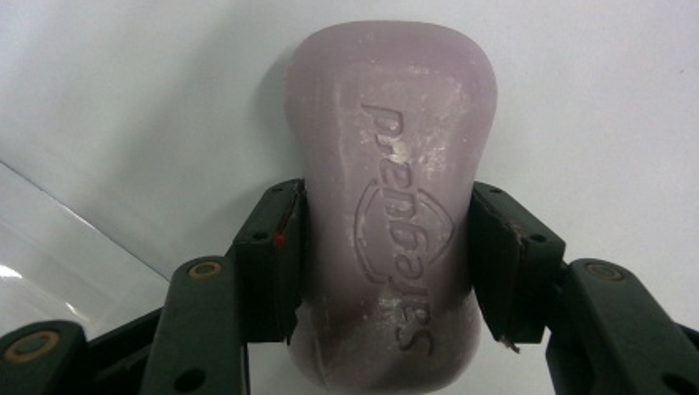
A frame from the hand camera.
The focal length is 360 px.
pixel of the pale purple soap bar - 388,106
